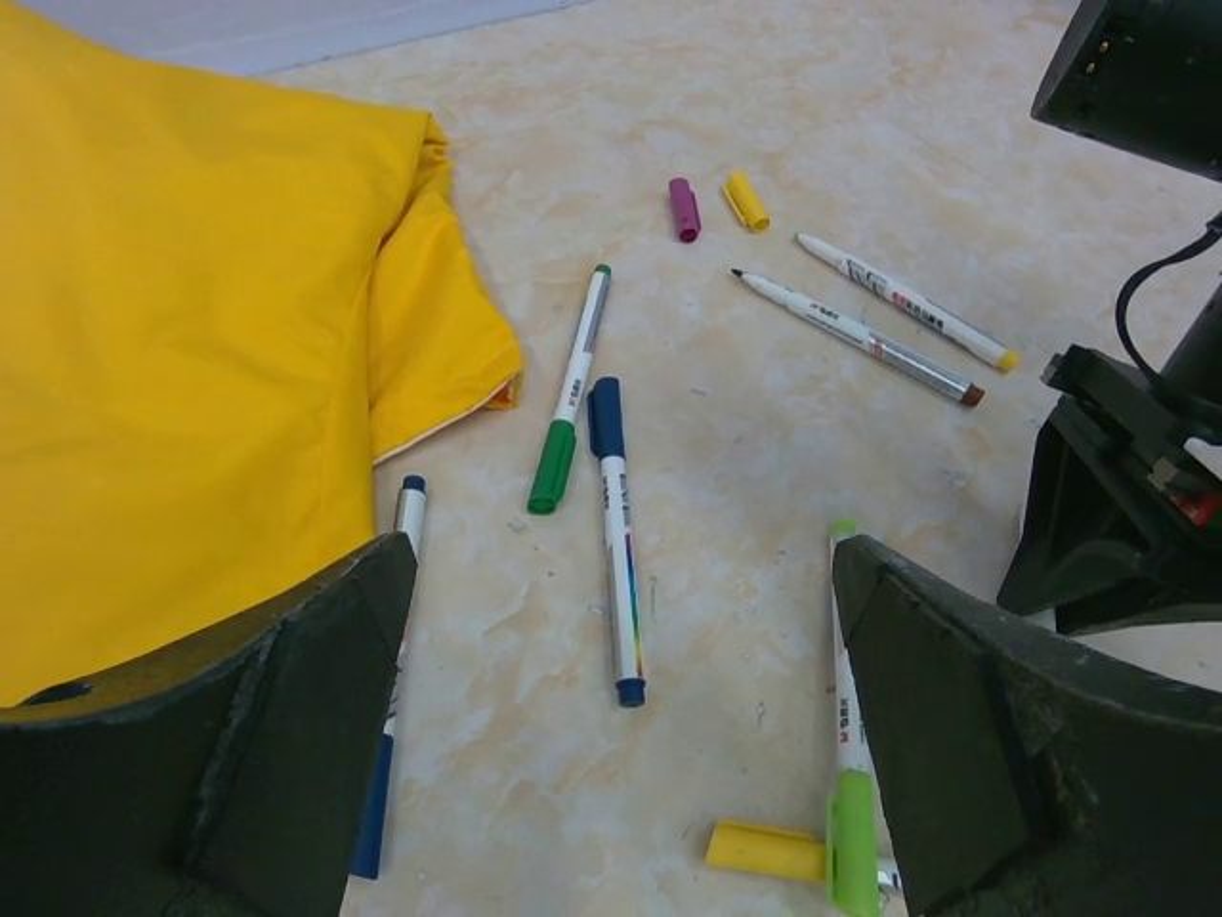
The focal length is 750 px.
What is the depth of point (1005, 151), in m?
0.47
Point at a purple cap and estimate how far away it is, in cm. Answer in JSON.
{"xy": [684, 209], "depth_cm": 40.0}
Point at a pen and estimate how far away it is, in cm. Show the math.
Pixel: (888, 352)
Edges: (739, 269), (978, 400)
Span in the image = sqrt((978 - 739)^2 + (400 - 269)^2) = 273 px
Actual span ≈ 13.1 cm
Distance from the camera = focal length * actual span / span in the image = 750 * 13.1 / 273 = 36.0 cm
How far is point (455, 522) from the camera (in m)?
0.30
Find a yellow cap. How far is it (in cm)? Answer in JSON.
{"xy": [739, 195], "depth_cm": 41.2}
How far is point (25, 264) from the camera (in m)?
0.26
